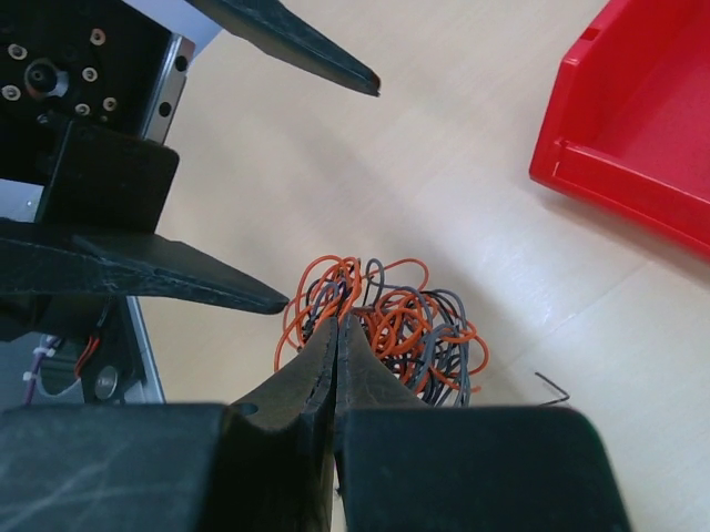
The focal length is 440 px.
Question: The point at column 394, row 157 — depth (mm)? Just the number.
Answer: 340

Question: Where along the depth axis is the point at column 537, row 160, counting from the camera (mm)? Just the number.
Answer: 245

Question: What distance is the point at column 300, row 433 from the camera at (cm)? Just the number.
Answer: 4.9

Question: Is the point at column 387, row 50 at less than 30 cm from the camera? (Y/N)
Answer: N

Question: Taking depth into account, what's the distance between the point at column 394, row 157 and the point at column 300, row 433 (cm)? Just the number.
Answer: 31.1

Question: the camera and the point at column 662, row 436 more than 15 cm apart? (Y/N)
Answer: Y

